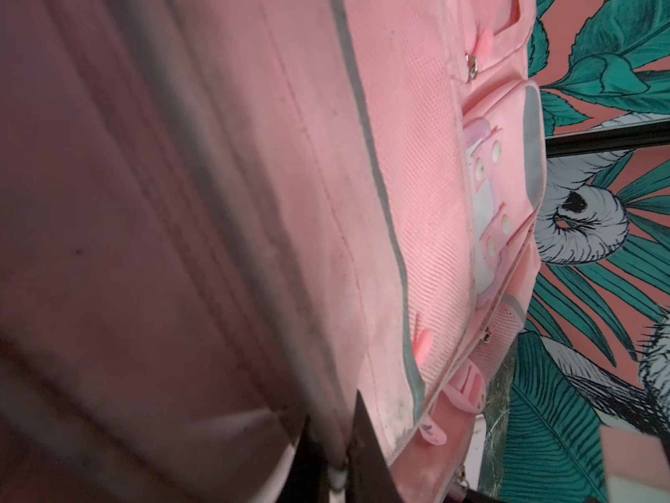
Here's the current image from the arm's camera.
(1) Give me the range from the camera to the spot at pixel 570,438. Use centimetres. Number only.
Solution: 51.5
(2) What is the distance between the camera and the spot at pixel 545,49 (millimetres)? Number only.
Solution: 401
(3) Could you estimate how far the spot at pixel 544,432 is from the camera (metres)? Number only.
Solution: 0.541
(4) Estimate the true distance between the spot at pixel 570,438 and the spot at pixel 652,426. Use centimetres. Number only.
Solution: 11.4
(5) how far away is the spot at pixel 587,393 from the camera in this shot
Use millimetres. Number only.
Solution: 509
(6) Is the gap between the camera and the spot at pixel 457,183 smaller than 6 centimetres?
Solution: No
